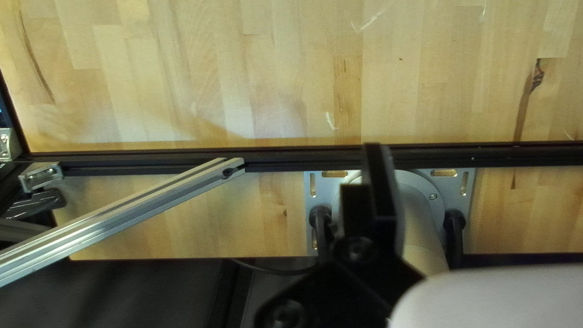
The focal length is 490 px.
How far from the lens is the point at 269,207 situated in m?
0.563

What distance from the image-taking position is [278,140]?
1.697 ft

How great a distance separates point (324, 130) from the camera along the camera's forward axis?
19.97 inches

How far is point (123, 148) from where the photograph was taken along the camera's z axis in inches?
21.14

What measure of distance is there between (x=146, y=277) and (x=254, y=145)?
292 millimetres

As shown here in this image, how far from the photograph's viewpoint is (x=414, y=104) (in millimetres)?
484

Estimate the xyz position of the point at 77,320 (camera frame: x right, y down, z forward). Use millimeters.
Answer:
(-268, 198, 641)

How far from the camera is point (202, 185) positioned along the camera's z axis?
48.6 cm

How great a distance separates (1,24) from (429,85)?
41.0 centimetres

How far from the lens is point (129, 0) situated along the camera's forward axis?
454mm

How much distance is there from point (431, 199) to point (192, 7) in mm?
311

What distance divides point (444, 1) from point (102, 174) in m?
0.389

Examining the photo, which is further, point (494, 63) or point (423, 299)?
point (494, 63)

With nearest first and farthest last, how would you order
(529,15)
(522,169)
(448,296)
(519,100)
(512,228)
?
1. (448,296)
2. (529,15)
3. (519,100)
4. (522,169)
5. (512,228)

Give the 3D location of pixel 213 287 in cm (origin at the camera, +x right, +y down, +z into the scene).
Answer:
(-10.3, 16.6, 66.9)

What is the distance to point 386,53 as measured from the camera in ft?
1.505

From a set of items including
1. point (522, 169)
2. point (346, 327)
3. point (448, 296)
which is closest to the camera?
point (448, 296)

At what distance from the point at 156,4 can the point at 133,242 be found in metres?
0.292

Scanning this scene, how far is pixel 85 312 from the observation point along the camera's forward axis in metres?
0.649

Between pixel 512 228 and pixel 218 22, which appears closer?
pixel 218 22

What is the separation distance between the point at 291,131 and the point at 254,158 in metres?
0.048

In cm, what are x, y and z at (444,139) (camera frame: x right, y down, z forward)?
(16.1, -2.6, 50.1)

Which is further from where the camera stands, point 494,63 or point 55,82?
point 55,82
